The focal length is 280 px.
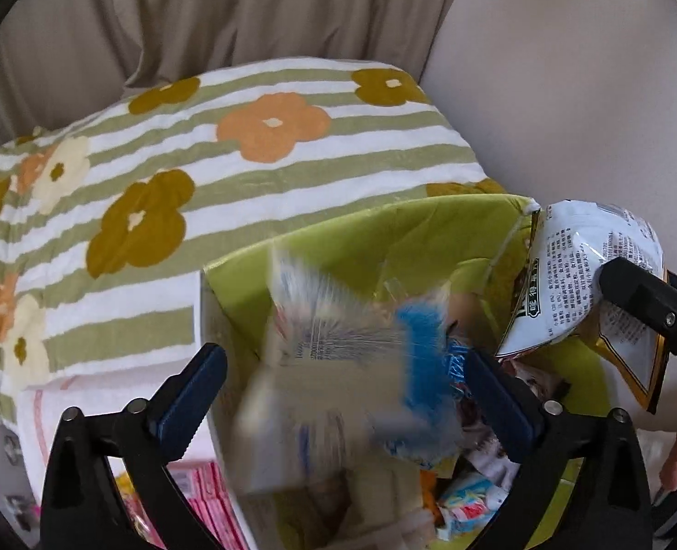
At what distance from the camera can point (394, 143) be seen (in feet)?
2.071

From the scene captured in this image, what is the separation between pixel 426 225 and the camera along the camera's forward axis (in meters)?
0.188

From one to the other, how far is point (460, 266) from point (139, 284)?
1.715 ft

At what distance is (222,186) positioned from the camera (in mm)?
546

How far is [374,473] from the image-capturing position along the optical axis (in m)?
0.161

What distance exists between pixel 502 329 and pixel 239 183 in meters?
0.545

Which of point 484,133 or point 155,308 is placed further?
point 484,133

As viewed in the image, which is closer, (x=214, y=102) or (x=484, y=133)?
(x=214, y=102)

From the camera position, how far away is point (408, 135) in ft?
2.124

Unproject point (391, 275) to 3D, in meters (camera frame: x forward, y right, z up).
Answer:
(0.225, 0.042, 0.000)

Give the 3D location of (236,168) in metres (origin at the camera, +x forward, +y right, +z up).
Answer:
(0.567, -0.226, 0.235)

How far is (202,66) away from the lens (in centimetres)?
79.4

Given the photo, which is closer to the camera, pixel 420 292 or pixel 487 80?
pixel 420 292

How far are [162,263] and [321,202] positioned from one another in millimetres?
337

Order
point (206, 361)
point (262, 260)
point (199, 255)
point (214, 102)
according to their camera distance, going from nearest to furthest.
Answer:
point (206, 361), point (262, 260), point (199, 255), point (214, 102)

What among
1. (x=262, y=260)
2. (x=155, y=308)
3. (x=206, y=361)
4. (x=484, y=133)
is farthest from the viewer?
(x=484, y=133)

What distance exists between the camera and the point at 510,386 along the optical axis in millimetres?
79

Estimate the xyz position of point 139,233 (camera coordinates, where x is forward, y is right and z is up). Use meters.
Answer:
(0.476, -0.414, 0.082)

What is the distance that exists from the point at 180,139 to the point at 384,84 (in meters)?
0.639

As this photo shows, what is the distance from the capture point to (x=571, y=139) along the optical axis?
471mm

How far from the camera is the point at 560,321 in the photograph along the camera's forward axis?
95 mm

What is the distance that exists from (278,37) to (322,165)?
710mm

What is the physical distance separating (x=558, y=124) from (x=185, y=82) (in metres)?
1.128
